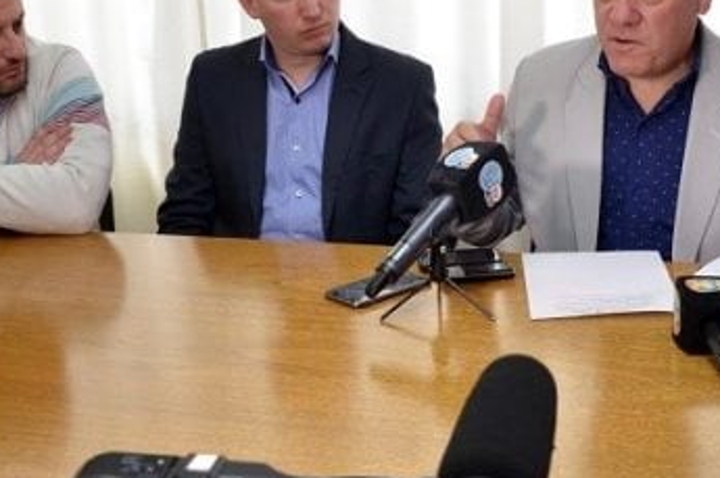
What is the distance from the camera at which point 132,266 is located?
214cm

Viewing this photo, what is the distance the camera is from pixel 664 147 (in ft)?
7.47

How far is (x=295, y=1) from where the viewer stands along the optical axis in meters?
2.50

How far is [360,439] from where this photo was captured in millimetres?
1416

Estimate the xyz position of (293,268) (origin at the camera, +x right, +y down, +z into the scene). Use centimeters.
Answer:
(-11, 5, 207)

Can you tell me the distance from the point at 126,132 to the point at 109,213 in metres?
0.82

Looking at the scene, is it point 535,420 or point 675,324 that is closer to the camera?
point 535,420

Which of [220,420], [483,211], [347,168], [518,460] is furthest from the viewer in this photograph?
[347,168]

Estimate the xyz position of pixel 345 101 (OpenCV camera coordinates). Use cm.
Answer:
(-3, -30, 259)

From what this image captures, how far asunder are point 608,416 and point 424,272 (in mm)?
576

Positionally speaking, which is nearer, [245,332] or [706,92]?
[245,332]

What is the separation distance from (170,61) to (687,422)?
223 centimetres

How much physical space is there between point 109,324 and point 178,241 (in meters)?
0.46

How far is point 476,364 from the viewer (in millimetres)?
1612

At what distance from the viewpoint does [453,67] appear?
308 cm

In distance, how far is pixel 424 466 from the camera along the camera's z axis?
1.34 metres

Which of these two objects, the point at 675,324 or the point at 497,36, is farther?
the point at 497,36

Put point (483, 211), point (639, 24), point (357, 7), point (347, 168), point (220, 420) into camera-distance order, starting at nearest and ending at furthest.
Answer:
point (220, 420), point (483, 211), point (639, 24), point (347, 168), point (357, 7)

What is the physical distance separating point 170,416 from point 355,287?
0.49 metres

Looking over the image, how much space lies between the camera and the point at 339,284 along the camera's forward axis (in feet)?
6.44

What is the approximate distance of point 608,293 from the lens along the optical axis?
1819mm

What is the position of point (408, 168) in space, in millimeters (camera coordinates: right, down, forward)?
(106, -154, 2606)

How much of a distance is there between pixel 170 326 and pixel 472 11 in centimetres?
149
